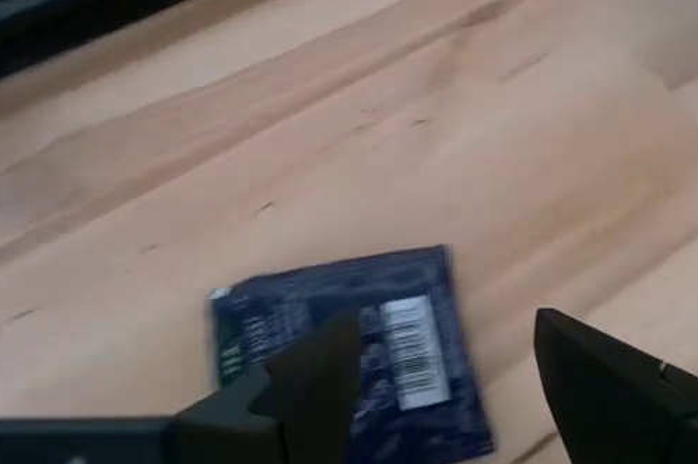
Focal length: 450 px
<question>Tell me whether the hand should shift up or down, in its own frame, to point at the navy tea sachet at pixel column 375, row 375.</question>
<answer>It's down.</answer>
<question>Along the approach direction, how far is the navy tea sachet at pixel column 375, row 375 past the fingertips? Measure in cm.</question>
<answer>Something like 1.2 cm.</answer>
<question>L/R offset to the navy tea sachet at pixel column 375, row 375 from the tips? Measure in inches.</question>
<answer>Maybe 0.8 in to the left.</answer>
